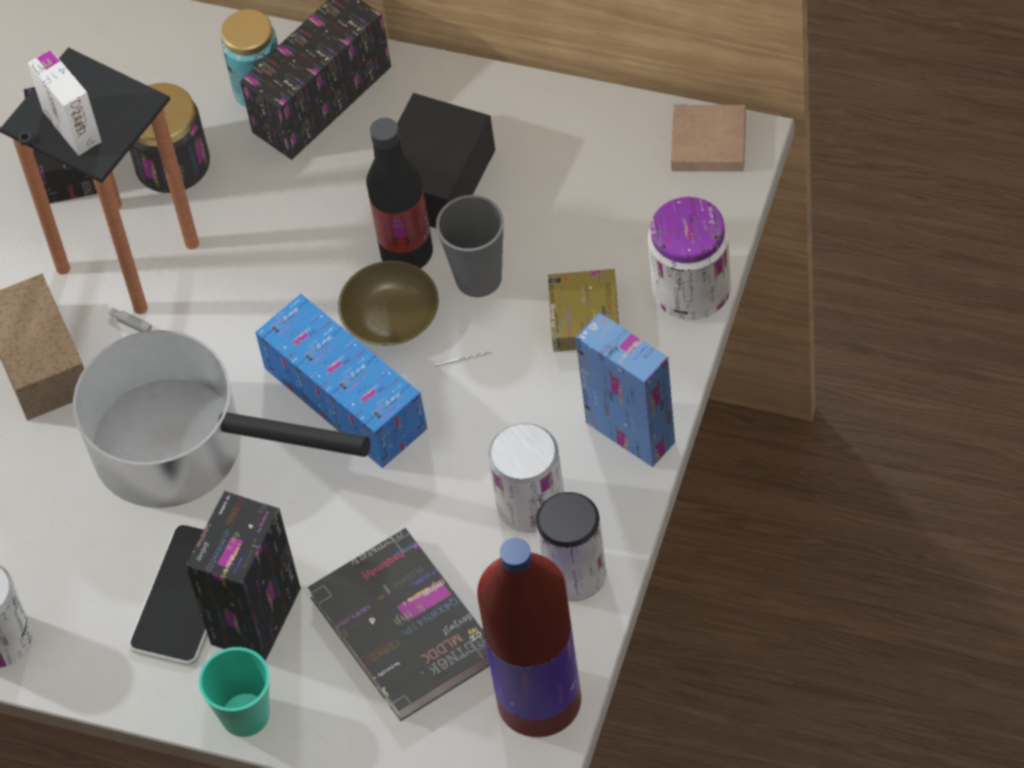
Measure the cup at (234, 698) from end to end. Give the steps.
Actual size ≈ 9.1 cm
Edges: (234, 647), (234, 734)
Size in the image = 734 - 647 = 87 px
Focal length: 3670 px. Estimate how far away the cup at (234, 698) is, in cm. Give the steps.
Distance = focal length × actual size / size in the image = 3670 × 9.1 / 87 = 383.9 cm
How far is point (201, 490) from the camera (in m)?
3.949
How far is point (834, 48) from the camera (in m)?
5.043
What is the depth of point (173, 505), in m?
3.953
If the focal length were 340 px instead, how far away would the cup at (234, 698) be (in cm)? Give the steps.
Distance = focal length × actual size / size in the image = 340 × 9.1 / 87 = 35.6 cm
